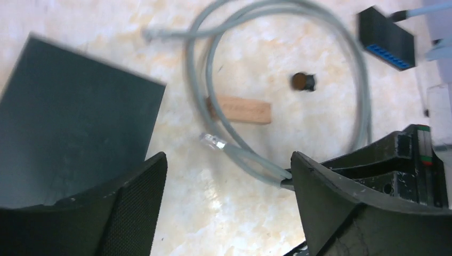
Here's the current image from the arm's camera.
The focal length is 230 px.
**Would moving the gripper 5 inches in its pointing direction leave it still before the wooden block at pixel (243,110)?
[a] Yes [b] No**
b

**Right or left: which way to slide the gripper toward the wooden block at pixel (243,110)?
[a] right [b] left**
a

